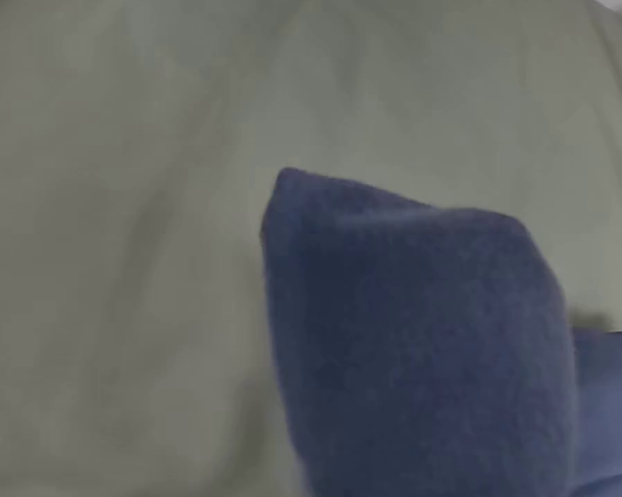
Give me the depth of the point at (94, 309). 20.3 centimetres.
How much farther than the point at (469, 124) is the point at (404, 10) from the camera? 7.5 centimetres.
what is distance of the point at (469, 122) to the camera 34.1 centimetres.
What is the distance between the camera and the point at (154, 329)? 20.6 centimetres.
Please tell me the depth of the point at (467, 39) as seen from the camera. 42.1 centimetres.
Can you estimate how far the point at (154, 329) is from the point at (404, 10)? 42.8 centimetres.
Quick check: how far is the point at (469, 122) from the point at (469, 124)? 0.4 centimetres.
